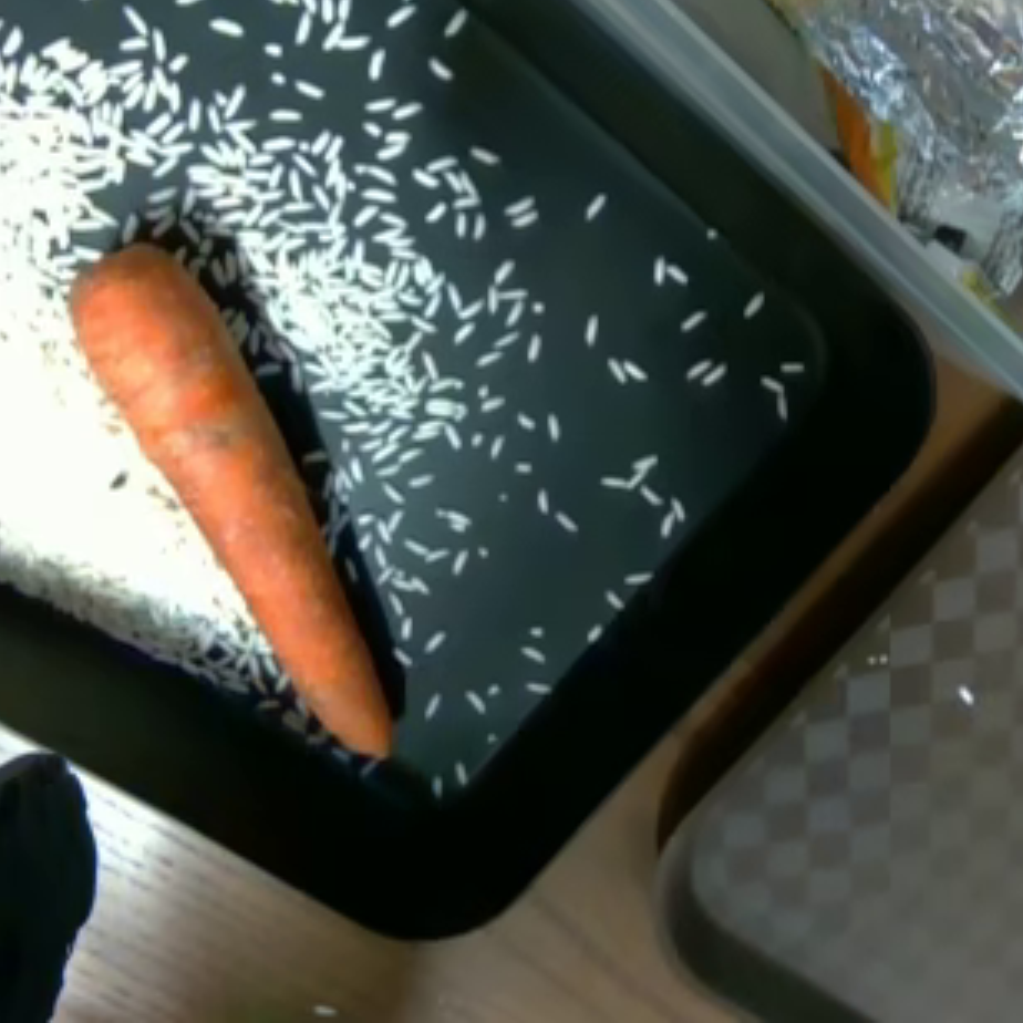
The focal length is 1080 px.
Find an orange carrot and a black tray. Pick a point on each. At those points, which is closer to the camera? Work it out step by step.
Orange carrot: at (154, 340), depth ≈ 21.8 cm
Black tray: at (413, 861), depth ≈ 28.2 cm
Comparison: 21.8 < 28.2
Closer to the camera: orange carrot
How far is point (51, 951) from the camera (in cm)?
9.2
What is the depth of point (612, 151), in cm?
24.8
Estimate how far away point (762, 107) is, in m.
0.157
